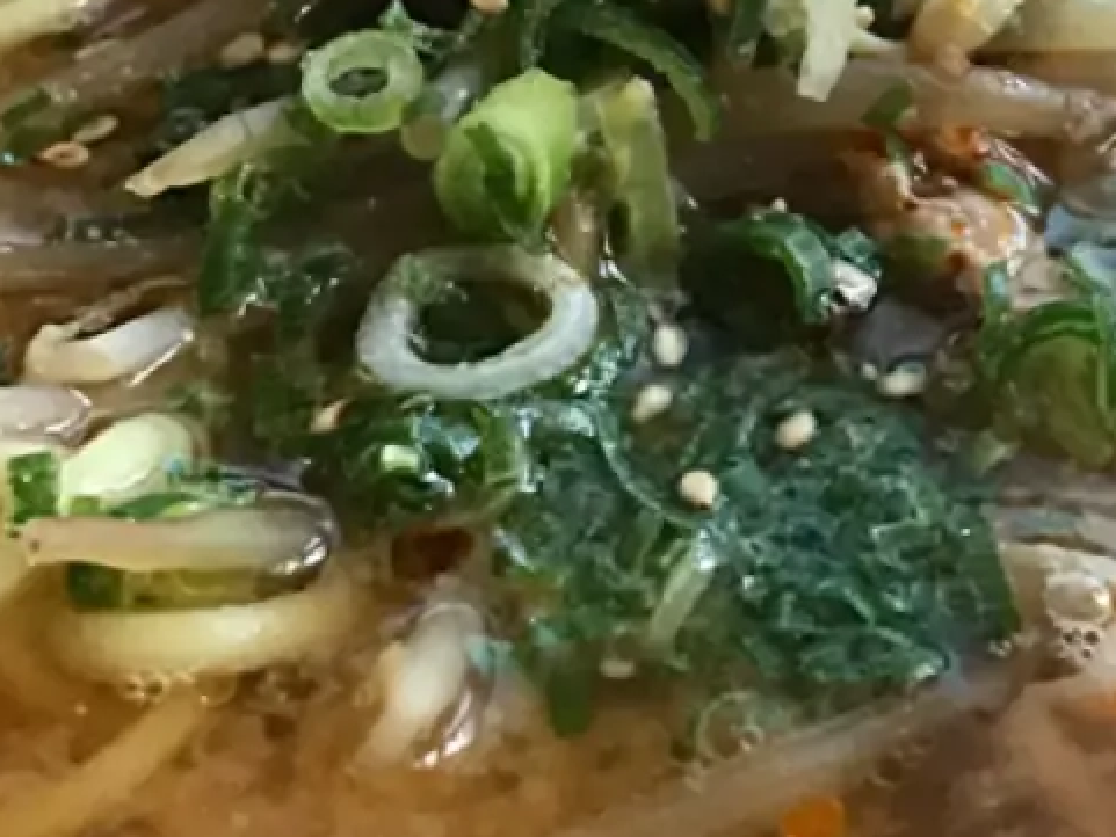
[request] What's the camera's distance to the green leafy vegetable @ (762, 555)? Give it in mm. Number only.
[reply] 368
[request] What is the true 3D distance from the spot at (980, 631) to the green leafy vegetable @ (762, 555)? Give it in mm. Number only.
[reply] 19
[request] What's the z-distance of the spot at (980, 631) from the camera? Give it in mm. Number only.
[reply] 364
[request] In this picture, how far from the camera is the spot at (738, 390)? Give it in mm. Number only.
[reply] 382
